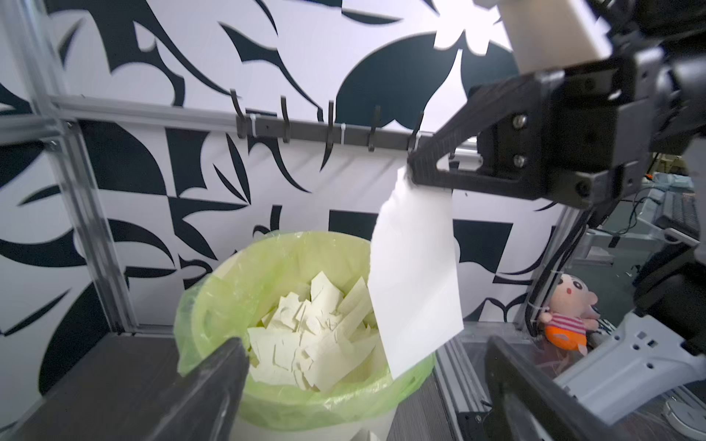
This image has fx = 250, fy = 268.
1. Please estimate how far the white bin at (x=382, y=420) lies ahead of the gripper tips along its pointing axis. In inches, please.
About 2.4 inches, forward only.
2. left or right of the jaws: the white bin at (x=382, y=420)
Right!
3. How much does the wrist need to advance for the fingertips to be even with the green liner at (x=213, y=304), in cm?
Approx. 13.8 centimeters.
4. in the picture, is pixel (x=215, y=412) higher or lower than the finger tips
Pixel (x=215, y=412) is lower in the picture.
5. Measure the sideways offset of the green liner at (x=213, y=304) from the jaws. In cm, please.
Roughly 16.3 centimeters to the left for the green liner at (x=213, y=304).
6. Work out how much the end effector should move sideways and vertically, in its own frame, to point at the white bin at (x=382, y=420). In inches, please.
To center the white bin at (x=382, y=420) on the tool axis, the gripper moves 0.8 inches to the right and 7.2 inches down.
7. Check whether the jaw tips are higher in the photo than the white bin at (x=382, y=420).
Yes.
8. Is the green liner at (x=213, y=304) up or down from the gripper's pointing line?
To aim directly at the green liner at (x=213, y=304), the end effector must shift, in its own frame, down.
